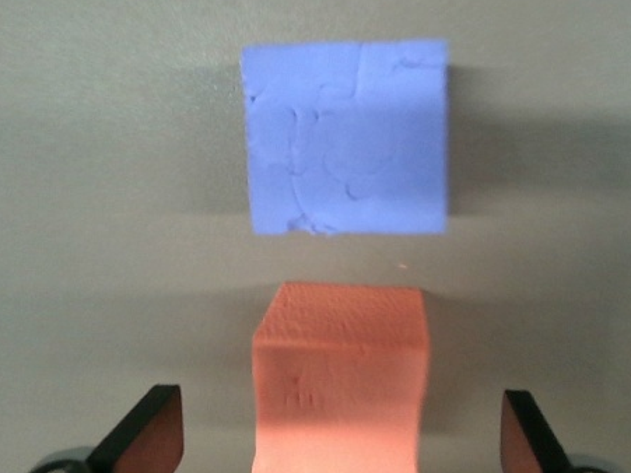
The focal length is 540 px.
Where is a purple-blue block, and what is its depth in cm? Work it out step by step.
Location: (346, 118)
Opposite edges: (246, 136), (445, 136)
Size in the image = 445 - 246 = 199 px
True size ≈ 6.0 cm
Distance from the camera = focal length × true size / size in the image = 540 × 6.0 / 199 = 16.3 cm
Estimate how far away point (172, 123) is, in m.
0.222
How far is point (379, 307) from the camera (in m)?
0.215
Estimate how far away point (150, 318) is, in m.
0.239
